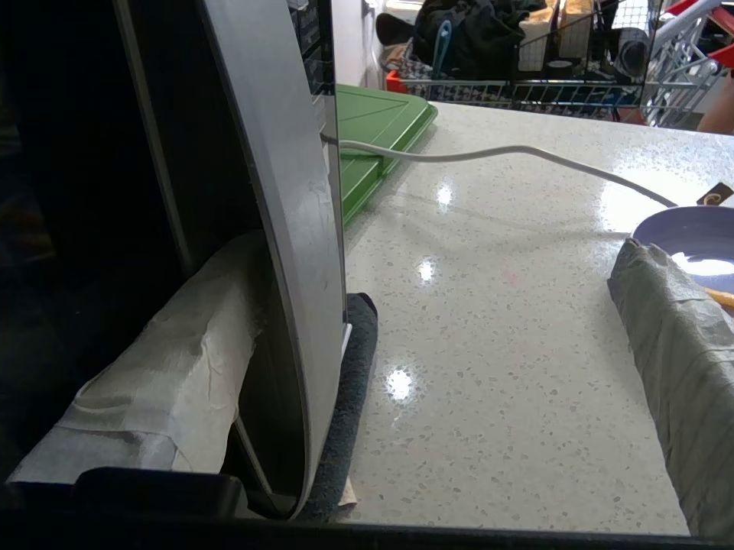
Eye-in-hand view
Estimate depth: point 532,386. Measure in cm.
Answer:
29.6 centimeters.
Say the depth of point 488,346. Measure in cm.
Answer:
32.3 centimeters.
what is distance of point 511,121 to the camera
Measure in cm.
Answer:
61.7 centimeters.
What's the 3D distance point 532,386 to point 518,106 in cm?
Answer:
88.3 centimeters.
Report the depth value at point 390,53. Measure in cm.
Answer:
123.5 centimeters.
